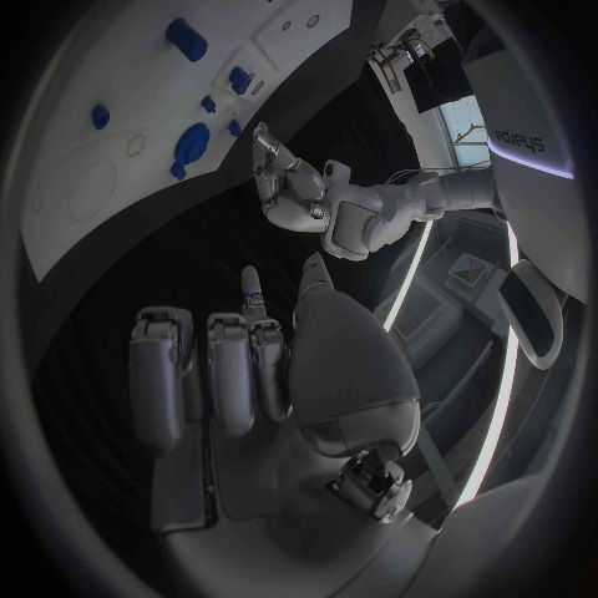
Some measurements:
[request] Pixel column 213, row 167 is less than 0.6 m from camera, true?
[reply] yes
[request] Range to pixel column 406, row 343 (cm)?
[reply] 225.0 cm
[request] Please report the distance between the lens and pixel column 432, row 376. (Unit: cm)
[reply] 175.4 cm
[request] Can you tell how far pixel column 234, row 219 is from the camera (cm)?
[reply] 70.3 cm
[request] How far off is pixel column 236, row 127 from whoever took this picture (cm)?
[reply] 21.8 cm
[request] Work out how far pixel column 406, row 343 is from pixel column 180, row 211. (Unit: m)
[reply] 2.883 m
